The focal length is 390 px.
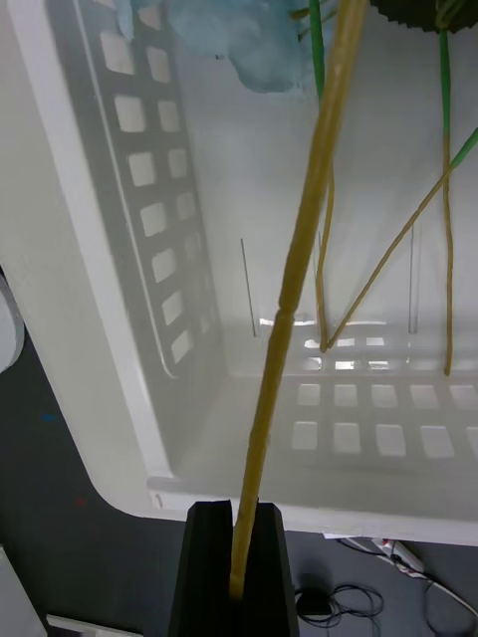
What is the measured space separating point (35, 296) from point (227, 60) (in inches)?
9.81

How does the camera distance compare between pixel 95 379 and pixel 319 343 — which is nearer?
pixel 319 343

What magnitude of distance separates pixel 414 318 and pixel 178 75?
8.41 inches

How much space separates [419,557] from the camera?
0.363m

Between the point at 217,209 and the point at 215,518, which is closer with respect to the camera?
the point at 215,518

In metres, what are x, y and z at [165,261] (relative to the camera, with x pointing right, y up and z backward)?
(-0.041, 0.033, -0.223)

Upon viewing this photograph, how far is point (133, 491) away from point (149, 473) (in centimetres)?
22.4

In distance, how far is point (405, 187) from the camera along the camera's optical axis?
0.230 meters

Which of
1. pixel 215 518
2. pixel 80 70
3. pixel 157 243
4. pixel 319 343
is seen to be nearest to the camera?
pixel 215 518

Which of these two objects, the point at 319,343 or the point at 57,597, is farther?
the point at 57,597

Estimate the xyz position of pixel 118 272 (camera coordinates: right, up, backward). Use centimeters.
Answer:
(-5.5, 2.2, -18.2)

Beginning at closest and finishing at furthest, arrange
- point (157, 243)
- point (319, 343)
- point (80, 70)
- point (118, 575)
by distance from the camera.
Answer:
point (80, 70) < point (157, 243) < point (319, 343) < point (118, 575)

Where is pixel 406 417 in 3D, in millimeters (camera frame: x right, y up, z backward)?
(106, -62, -242)

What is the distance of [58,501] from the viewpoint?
476 mm

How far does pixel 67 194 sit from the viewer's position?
17.0 centimetres

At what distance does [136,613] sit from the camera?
54.5 cm

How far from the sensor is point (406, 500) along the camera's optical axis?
195 mm

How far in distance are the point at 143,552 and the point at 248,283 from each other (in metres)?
0.392

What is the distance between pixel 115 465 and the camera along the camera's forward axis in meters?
0.415

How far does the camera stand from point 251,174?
0.246 meters

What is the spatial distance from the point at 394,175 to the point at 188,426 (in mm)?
196

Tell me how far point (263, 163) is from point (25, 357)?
0.298 meters

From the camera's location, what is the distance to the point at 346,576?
15.66 inches
